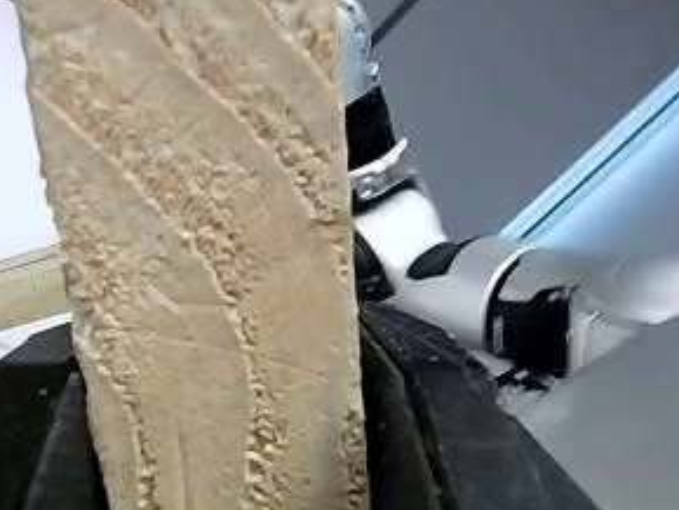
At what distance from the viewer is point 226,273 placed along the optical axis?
69 millimetres

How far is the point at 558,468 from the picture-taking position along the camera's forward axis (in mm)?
67

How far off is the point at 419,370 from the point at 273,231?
0.022 m

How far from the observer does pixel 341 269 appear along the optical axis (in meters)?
0.071

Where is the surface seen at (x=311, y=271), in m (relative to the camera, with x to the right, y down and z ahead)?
(-0.003, 0.002, 0.070)

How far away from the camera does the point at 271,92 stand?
0.068 metres

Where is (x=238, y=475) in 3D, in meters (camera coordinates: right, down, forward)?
(-0.011, 0.023, 0.073)

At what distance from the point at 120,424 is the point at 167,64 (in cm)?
3.6

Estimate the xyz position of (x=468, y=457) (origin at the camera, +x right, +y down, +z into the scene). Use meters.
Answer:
(0.011, 0.018, 0.065)

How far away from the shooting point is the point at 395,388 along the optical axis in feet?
0.244

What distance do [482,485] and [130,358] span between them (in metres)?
0.035

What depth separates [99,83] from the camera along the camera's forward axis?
0.211ft

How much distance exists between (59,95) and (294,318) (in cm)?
3.1

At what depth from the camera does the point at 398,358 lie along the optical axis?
7.8 centimetres

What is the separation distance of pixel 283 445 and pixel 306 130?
0.032 metres

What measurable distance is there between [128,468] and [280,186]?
33mm

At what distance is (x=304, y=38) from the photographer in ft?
0.223

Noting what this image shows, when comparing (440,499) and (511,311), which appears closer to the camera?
(440,499)

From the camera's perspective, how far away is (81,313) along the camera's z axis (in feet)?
0.220
